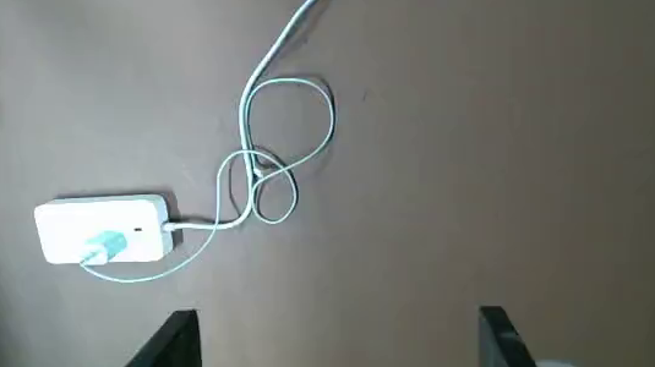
the phone charger at (81, 229), width
0.086 meters
what depth is the phone charger at (81, 229) at
0.648 meters
